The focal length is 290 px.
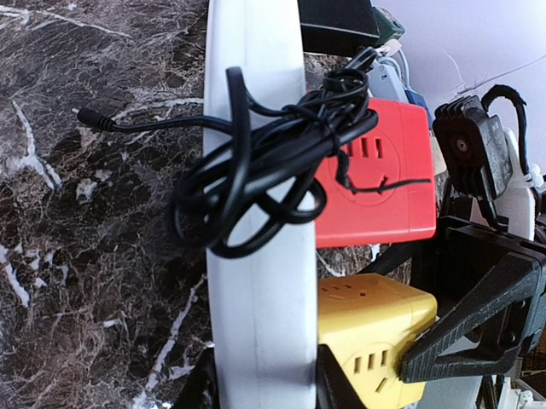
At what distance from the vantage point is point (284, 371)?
0.075 meters

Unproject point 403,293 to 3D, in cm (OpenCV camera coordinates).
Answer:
(6.0, 3.8, 11.5)

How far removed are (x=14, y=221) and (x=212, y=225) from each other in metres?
0.149

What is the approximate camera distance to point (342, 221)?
0.099 meters

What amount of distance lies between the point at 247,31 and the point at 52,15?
20.0 cm

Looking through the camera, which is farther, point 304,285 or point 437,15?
point 437,15

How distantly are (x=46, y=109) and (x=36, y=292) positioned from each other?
0.378 feet

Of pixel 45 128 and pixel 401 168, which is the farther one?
pixel 45 128

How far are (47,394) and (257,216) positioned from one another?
0.550 ft

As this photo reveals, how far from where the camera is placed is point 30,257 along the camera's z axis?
0.128 meters

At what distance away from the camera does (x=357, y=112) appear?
0.077 metres

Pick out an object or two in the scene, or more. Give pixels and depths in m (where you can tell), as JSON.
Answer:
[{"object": "yellow plug", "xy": [375, 342], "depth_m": 0.098}, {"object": "white strip", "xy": [256, 256]}, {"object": "coiled black cable", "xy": [264, 162]}]

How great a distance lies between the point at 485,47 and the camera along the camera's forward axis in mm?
441

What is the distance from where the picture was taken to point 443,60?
519 mm

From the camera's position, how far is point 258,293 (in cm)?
7.6

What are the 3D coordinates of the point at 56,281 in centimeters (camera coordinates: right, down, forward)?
(-12.0, 4.4, 13.5)

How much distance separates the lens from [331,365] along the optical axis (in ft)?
0.244

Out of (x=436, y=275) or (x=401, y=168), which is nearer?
(x=401, y=168)
